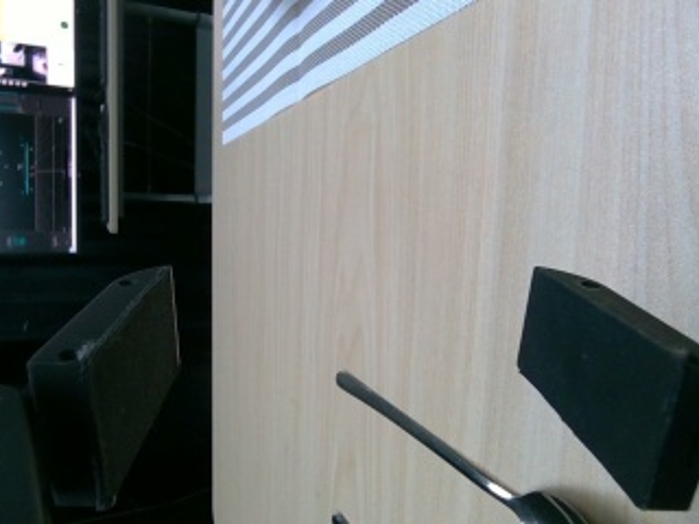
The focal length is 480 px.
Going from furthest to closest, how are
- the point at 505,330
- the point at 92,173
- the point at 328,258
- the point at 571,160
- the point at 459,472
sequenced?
the point at 92,173
the point at 328,258
the point at 459,472
the point at 505,330
the point at 571,160

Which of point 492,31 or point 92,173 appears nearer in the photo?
point 492,31

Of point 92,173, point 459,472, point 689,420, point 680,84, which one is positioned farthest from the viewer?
point 92,173

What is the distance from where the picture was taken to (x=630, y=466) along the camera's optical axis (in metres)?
0.07

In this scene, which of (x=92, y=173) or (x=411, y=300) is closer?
(x=411, y=300)

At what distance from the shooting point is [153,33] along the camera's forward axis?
6.436 ft

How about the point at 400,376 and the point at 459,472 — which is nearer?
the point at 459,472

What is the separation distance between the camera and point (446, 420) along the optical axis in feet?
0.69

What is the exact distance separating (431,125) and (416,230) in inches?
1.86

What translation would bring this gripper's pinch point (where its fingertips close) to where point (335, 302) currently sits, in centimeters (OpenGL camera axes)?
(-0.9, -1.8, -18.3)

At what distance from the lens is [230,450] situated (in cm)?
53.2

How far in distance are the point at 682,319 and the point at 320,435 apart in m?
0.24

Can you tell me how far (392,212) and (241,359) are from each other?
1.011ft

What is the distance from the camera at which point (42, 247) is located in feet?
5.91

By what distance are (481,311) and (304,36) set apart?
0.777 ft

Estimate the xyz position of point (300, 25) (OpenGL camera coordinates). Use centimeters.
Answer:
(-3.5, 16.6, -33.0)

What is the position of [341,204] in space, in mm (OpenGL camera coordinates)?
(-5, 35, -286)

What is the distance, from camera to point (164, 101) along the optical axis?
201.1 centimetres

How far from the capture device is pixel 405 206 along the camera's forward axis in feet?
0.76

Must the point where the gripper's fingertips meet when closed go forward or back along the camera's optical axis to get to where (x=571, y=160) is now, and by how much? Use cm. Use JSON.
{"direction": "forward", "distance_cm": 4.1}

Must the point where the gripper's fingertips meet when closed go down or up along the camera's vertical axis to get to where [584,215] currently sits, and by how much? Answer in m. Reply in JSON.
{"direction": "up", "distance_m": 0.022}

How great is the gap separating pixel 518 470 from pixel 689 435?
122 mm

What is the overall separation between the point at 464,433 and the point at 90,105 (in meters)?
2.08

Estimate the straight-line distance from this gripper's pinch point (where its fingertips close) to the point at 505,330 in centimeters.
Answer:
8.9

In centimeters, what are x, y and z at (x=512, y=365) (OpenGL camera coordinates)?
(5.8, -3.8, -17.7)

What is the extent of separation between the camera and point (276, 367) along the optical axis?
1.296 feet

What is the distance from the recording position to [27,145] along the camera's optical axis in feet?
5.72
